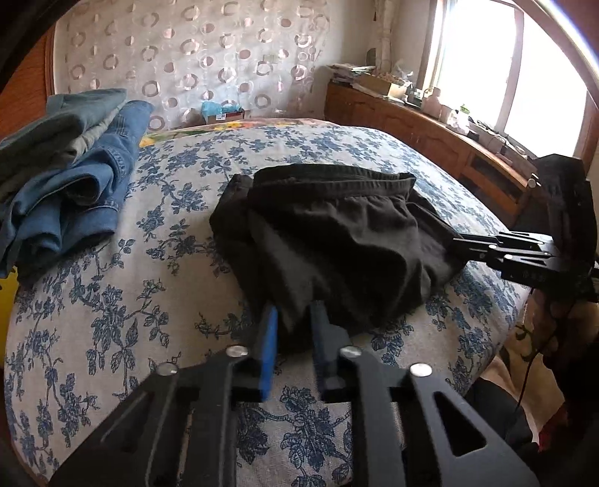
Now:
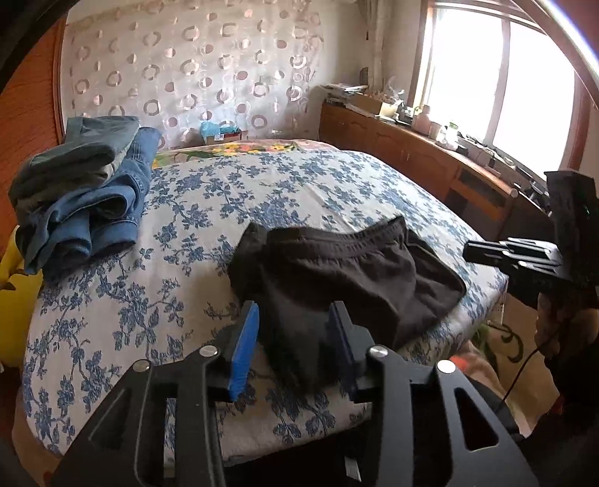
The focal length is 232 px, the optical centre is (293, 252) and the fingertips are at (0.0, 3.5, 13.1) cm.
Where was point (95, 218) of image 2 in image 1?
[68, 207]
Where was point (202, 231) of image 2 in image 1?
[194, 215]
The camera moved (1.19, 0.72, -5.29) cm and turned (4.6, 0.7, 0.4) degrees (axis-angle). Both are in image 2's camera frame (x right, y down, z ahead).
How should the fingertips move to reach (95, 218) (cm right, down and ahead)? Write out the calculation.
Same point in image 1: (68, 207)
Lens distortion: too large to triangulate
Estimated depth ≈ 18.2 cm
Right of the camera ≈ -21.7 cm
Down from the camera ≈ -3.7 cm
Offset = (right, down, depth) - fingertips = (-21.7, -3.7, 18.2) - (0.0, 3.5, 13.1) = (-21.7, -7.2, 5.1) cm
Between the fingers? no
